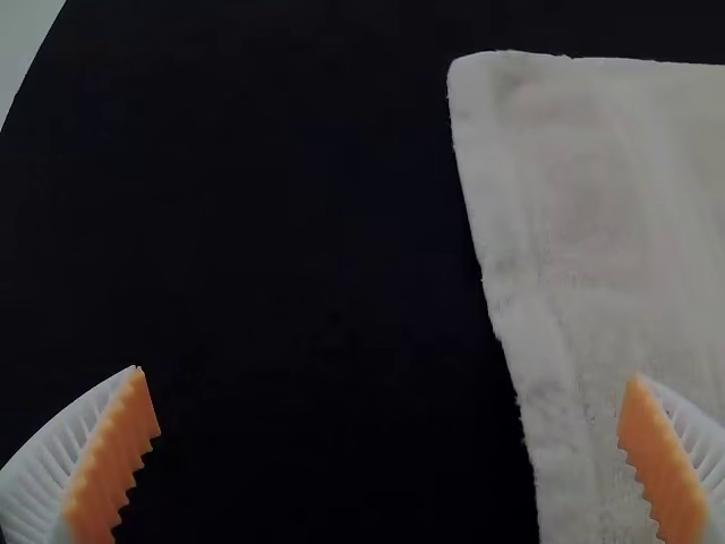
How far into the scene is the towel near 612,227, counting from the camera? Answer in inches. 8.1in
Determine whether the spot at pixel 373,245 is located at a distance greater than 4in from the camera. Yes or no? Yes
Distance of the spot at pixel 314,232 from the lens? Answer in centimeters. 21.4cm
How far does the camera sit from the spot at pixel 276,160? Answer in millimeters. 233mm
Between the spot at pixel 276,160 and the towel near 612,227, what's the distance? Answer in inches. 5.0in
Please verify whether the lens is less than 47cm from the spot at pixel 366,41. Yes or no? Yes
